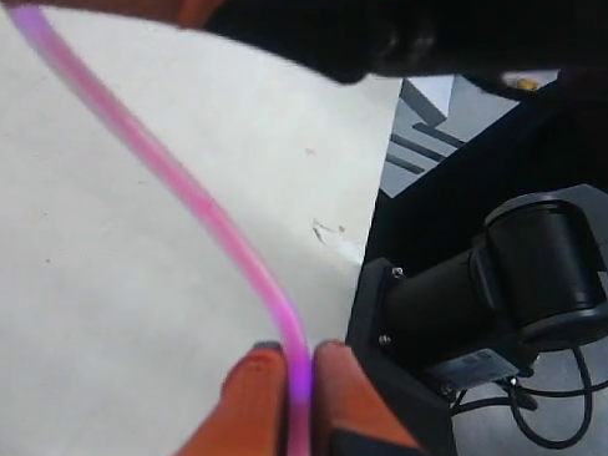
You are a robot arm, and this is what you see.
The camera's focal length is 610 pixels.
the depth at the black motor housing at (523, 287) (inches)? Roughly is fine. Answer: 16 in
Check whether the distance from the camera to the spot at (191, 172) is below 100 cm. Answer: yep
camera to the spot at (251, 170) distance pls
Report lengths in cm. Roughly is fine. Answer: 51 cm
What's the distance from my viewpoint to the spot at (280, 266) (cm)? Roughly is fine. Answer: 48 cm
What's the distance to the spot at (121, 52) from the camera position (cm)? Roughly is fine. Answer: 47 cm
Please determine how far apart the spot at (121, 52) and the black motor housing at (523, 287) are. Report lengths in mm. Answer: 337 mm
